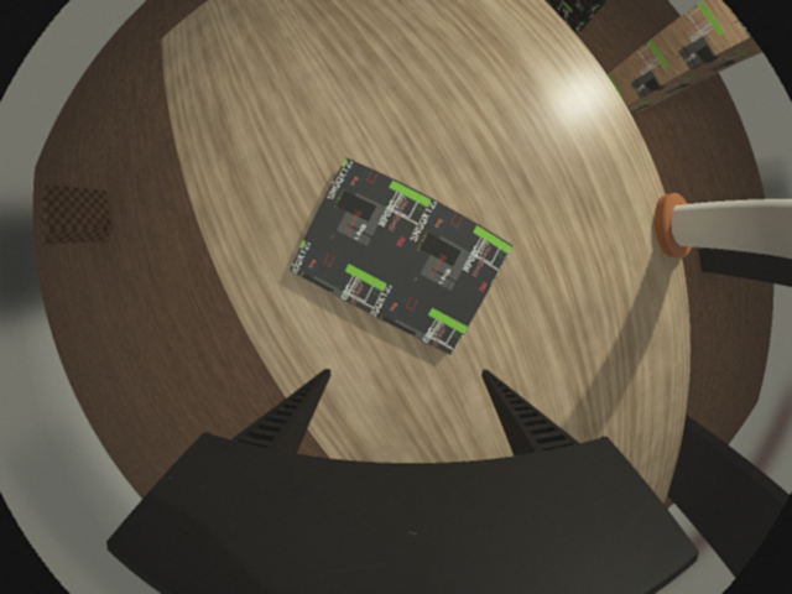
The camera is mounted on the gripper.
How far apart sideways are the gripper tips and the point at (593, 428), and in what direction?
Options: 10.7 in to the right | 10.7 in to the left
10.7 in to the right
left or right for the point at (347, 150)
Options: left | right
left
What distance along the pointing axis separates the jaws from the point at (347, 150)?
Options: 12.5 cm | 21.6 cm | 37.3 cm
12.5 cm
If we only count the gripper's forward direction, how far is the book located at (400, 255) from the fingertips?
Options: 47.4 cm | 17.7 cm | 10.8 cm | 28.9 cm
10.8 cm
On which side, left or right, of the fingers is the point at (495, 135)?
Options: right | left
right
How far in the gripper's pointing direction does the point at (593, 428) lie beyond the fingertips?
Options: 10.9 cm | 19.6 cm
10.9 cm
